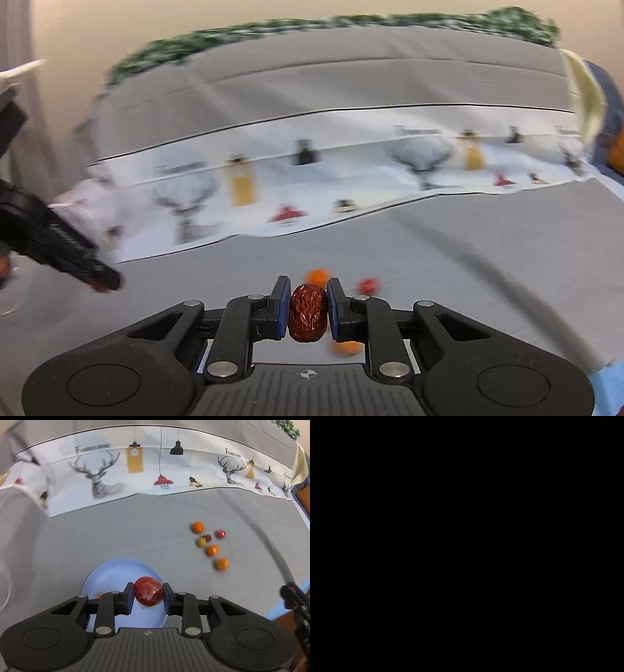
Camera distance of the light blue plate located at (108,574)? Roughly is fine. Tell me briefly.

Around 347 mm.

Could you tell me how far apart the date located at (207,537) and the spot at pixel (37,473) really are? Roughly is fine. Answer in a sentence.

They're about 599 mm apart.

Can you tell how far the date located at (207,537) is from the camera? Roughly is fine. Answer in a sentence.

It's roughly 440 mm from the lens.

Compute the depth of the spot at pixel (157,430) in camera coordinates. Roughly is fine. Tell me briefly.

Looks like 432 mm.

